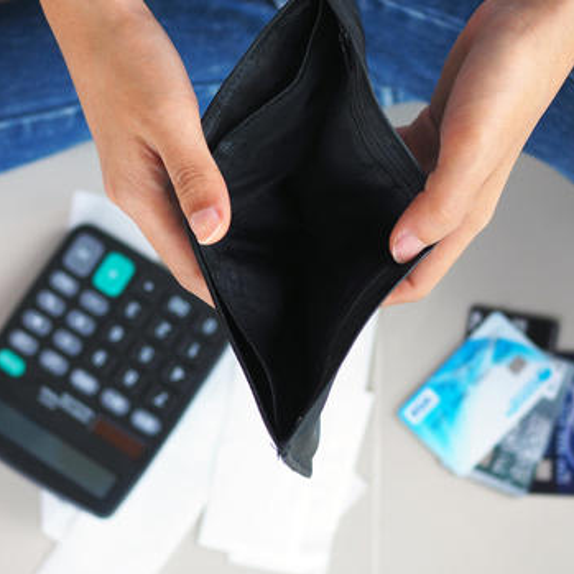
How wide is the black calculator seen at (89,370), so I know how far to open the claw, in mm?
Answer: 115 mm
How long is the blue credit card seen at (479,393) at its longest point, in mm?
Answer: 89 mm
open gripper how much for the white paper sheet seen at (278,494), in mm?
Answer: 85 mm
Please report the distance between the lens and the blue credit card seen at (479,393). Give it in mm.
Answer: 511 mm
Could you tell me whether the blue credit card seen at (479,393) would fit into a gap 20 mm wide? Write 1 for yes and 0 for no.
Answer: 0
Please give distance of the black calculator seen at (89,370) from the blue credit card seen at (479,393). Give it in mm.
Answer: 234 mm
